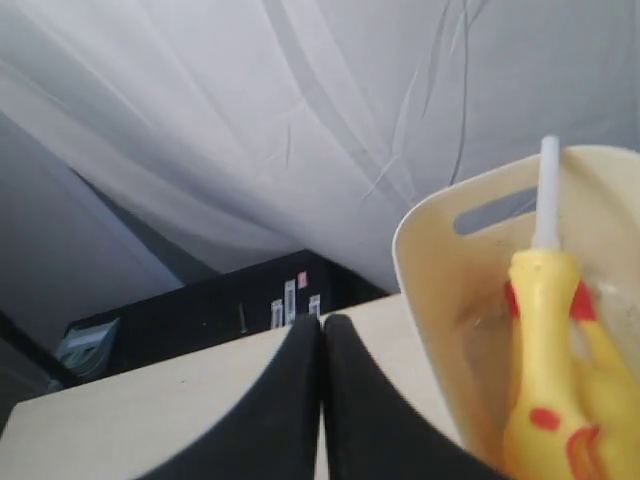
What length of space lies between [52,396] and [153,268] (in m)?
0.380

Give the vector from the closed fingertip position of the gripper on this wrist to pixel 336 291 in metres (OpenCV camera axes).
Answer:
(0.029, 0.096, 0.725)

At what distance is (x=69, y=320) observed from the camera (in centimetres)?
109.9

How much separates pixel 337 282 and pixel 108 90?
48.9 cm

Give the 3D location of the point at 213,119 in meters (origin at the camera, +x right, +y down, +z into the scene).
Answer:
(-0.115, -0.107, 0.538)

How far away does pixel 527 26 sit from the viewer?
1.477 ft

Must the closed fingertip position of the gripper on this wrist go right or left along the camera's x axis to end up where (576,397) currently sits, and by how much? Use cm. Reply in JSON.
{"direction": "right", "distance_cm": 14.3}

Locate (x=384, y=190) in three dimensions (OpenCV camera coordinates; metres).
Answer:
(0.080, -0.033, 0.600)

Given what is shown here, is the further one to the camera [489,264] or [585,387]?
[489,264]

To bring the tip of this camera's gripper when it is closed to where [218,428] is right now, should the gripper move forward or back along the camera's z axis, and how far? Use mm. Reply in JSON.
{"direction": "back", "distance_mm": 49}

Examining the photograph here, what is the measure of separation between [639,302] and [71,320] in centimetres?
107.2

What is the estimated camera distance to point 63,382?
2.402 feet

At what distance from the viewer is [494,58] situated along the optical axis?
0.472 m

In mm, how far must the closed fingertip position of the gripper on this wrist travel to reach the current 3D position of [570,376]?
226

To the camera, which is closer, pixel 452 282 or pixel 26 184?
pixel 452 282

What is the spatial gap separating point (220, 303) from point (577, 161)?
0.713 meters

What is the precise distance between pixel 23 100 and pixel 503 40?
1.759ft

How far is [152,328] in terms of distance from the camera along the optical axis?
953mm

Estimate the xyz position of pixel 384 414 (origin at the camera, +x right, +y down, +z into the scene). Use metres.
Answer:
(0.010, 0.030, 0.075)

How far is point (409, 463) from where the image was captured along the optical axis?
0.201 ft

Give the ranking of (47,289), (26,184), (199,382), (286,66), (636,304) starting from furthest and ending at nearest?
(47,289) → (26,184) → (199,382) → (286,66) → (636,304)

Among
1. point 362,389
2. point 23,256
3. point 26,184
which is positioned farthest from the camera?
point 23,256

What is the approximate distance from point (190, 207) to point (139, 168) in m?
0.102

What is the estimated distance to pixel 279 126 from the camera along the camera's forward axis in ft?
1.766

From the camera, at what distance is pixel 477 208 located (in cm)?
39.1

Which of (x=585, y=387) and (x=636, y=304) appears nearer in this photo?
(x=585, y=387)

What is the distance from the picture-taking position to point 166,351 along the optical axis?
89.4 cm
